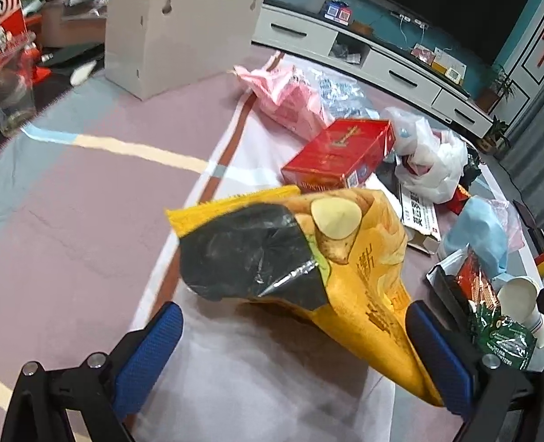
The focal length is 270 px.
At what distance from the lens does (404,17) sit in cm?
139.6

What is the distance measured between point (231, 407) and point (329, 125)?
23.9cm

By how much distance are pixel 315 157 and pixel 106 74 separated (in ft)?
0.974

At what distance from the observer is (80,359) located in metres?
0.109

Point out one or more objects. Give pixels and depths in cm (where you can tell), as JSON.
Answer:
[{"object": "white box", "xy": [180, 39], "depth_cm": 23.2}, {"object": "yellow chip bag", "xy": [376, 262], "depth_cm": 13.0}, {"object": "patterned cloth", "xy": [60, 231], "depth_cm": 15.1}, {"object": "plastic cup", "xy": [9, 88]}, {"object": "red box", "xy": [340, 150], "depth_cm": 20.9}]

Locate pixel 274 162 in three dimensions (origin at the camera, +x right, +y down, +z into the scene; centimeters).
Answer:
(0.2, -5.5, 25.4)

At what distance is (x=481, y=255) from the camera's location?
0.616 ft

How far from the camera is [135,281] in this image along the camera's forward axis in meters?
0.149

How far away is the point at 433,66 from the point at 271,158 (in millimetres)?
2133

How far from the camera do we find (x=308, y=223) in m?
0.112

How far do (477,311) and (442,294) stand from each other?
0.116ft

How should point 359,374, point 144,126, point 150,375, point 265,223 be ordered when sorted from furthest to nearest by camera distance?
point 144,126 > point 359,374 > point 265,223 > point 150,375

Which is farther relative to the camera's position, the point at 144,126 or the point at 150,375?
the point at 144,126

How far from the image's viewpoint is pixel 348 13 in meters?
1.354

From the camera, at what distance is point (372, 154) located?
20.4 cm

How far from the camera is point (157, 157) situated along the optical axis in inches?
8.68

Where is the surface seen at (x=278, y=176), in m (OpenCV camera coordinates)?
(0.006, -0.039, 0.241)

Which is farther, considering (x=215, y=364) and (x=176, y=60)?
(x=176, y=60)
